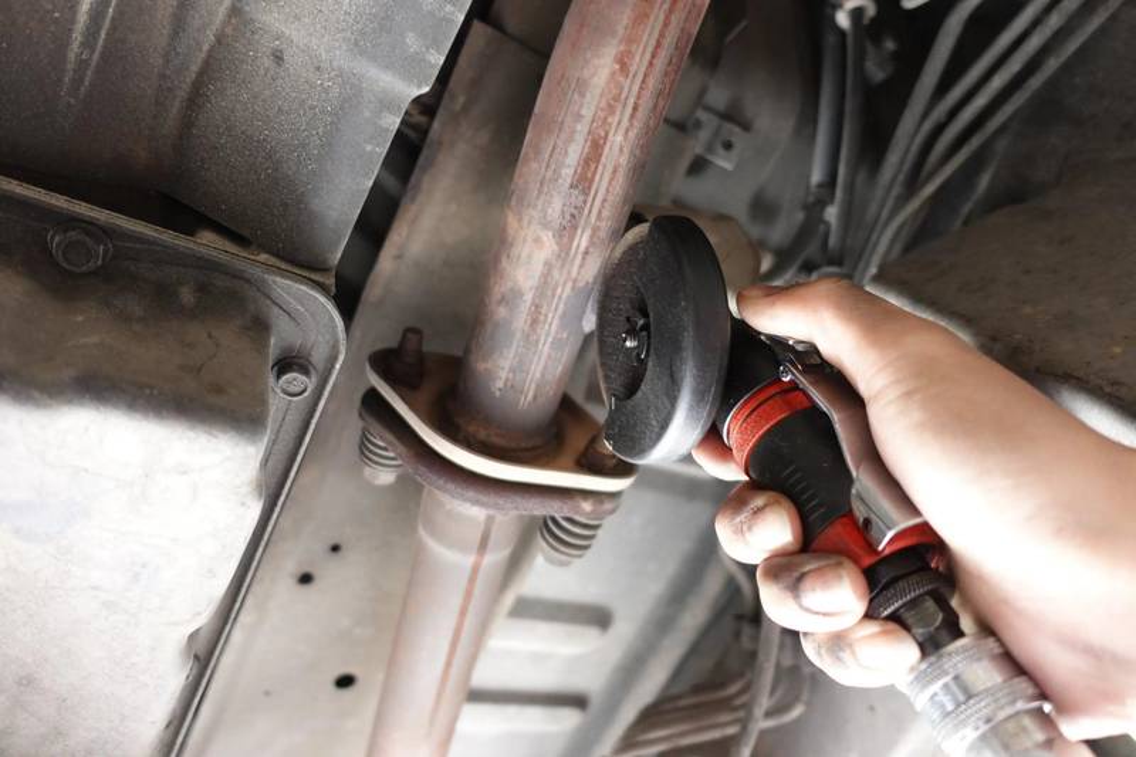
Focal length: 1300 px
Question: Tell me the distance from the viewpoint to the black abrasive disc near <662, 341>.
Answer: The camera sees the black abrasive disc near <662, 341> at a depth of 41.5 cm.

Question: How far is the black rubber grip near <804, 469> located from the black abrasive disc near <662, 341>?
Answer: A straight line from the black rubber grip near <804, 469> to the black abrasive disc near <662, 341> would be 6.0 cm long.

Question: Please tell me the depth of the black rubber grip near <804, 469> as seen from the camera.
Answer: The range from the camera to the black rubber grip near <804, 469> is 41.1 cm.

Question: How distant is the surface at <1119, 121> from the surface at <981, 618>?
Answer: A straight line from the surface at <981, 618> to the surface at <1119, 121> would be 22.8 cm long.

